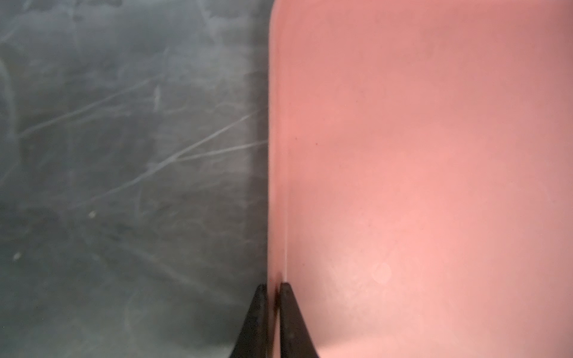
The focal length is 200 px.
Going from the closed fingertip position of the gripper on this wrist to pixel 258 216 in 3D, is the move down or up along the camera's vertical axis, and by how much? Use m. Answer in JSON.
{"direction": "up", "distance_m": 0.035}

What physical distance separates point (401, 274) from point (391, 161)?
5.2cm

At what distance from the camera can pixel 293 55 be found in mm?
96

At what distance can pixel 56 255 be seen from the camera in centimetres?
9.5

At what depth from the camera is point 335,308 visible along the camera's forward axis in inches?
3.80

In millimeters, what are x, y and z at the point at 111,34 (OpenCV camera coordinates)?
(-76, -64, 94)

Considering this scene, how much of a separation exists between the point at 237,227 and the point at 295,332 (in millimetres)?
47

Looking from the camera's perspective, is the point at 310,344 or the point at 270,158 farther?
the point at 270,158

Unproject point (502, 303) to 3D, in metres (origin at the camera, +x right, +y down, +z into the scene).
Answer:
(0.109, 0.055, 0.095)

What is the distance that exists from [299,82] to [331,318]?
0.107 meters

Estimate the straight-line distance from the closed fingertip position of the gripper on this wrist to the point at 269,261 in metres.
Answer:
0.015

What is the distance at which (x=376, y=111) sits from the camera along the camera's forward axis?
0.315 feet

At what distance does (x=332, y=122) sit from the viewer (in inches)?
3.78

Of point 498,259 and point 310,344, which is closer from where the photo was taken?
point 310,344

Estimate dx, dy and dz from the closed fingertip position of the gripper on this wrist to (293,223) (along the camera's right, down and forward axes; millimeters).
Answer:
(10, -31, 2)

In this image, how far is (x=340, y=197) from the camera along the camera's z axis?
0.316 ft

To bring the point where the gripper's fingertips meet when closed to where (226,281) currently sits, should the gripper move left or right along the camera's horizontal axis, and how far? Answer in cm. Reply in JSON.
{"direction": "left", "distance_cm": 2.2}

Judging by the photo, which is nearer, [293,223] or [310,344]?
[310,344]

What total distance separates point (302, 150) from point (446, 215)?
7.5 centimetres

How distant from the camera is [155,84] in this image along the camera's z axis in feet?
0.311

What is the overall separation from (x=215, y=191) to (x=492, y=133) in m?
0.134

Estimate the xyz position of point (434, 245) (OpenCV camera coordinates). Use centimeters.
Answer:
(7.6, 2.9, 9.5)

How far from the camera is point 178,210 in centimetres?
9.7

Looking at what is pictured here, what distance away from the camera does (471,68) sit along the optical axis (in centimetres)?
9.3

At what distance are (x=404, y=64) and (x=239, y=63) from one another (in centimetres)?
7.8
